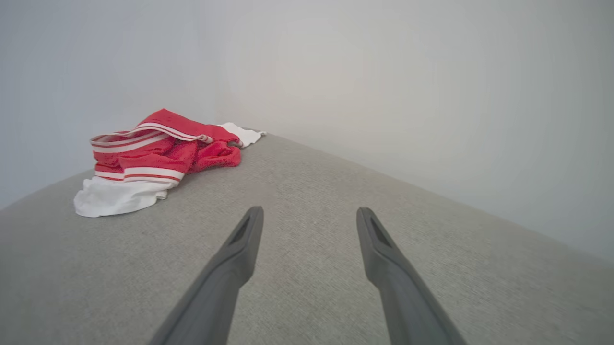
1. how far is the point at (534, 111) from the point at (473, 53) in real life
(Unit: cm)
Around 13.7 centimetres.
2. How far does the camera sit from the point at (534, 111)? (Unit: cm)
It's roughly 37.7 centimetres from the lens.
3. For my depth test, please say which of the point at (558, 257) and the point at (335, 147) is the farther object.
My answer is the point at (335, 147).
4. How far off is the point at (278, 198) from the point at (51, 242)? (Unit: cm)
They're about 27.6 centimetres apart.
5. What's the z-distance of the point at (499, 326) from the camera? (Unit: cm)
Estimated at 18.1 centimetres.
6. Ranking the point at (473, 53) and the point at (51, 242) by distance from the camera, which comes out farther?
Looks like the point at (473, 53).
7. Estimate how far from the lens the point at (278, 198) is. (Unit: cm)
Its depth is about 31.6 centimetres.
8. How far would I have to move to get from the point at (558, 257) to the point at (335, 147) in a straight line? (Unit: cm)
Looks like 47.6 centimetres.
